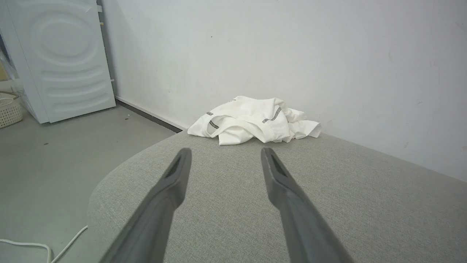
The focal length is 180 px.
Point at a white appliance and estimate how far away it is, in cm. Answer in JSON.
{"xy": [62, 58], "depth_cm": 104.0}
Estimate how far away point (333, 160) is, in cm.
36.2
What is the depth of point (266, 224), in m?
0.236
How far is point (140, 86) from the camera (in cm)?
124.3
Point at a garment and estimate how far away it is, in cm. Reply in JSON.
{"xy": [255, 121], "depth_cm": 39.4}
